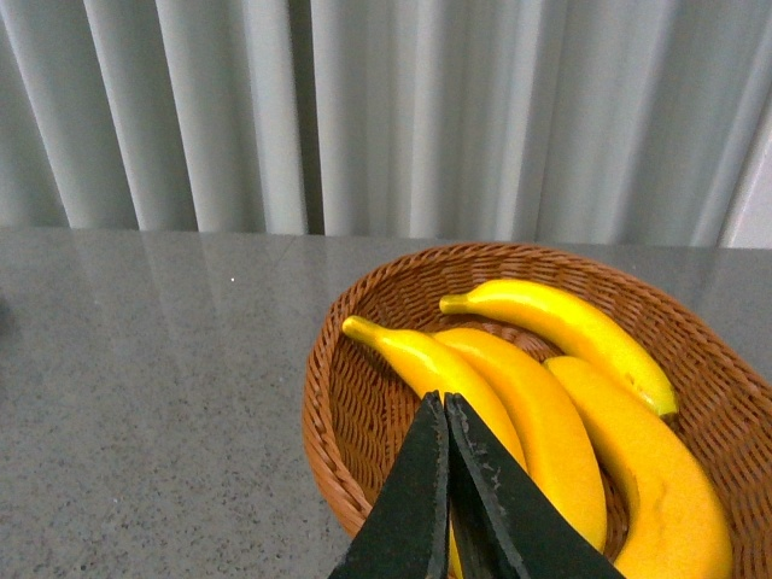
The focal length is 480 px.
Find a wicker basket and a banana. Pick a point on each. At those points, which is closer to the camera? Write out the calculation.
Wicker basket: at (360, 407), depth ≈ 30.5 cm
Banana: at (539, 308), depth ≈ 38.7 cm
Depths: 30.5 < 38.7
Closer to the camera: wicker basket
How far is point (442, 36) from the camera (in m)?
0.529
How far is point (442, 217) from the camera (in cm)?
64.7
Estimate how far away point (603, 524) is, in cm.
21.5
